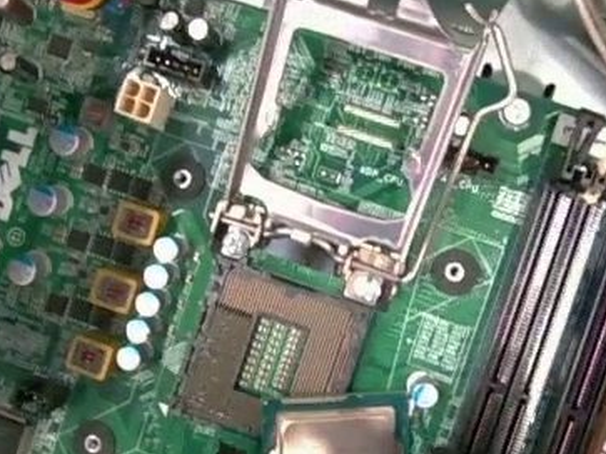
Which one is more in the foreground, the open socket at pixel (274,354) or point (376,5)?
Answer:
point (376,5)
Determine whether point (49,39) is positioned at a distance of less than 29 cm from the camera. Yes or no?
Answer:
Yes.
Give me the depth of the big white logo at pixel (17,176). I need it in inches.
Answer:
7.1
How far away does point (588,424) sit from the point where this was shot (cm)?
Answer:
16.3
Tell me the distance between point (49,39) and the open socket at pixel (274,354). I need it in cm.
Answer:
10.6
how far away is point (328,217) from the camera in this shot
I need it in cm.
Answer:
16.7
